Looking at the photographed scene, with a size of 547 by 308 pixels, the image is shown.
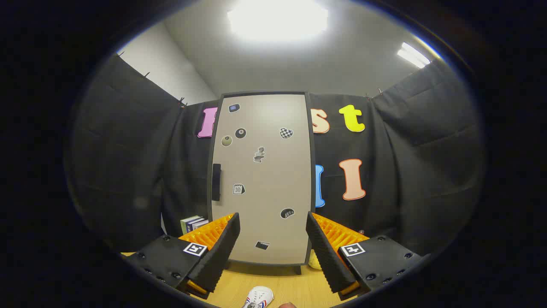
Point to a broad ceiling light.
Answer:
(277,19)

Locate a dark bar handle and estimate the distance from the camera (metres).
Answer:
(216, 182), 0.467 metres

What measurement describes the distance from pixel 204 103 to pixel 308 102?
3.533 ft

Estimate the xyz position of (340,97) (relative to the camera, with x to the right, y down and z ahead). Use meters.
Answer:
(0.578, -0.645, 1.069)

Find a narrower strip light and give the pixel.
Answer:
[413,54]

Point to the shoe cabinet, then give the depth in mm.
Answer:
(263, 179), 477 mm

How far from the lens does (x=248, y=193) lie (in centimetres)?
47.2

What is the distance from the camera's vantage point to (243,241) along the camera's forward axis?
1.465 feet

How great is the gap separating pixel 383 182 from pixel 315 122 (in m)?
0.729

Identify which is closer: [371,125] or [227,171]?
[227,171]

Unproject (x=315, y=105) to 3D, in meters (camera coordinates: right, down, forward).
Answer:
(0.331, -0.532, 1.101)

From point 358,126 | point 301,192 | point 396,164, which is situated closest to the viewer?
point 301,192

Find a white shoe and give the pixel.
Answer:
[259, 297]

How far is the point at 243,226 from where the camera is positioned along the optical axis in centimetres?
45.4

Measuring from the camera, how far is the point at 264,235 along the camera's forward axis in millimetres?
444

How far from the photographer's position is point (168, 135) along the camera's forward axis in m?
1.030

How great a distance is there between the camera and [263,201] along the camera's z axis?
0.465m

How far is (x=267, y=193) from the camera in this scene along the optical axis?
1.537 feet

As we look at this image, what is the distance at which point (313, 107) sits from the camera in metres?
1.101

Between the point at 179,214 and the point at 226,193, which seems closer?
the point at 226,193

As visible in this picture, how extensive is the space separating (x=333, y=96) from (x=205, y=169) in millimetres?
1315

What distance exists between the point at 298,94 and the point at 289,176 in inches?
15.18
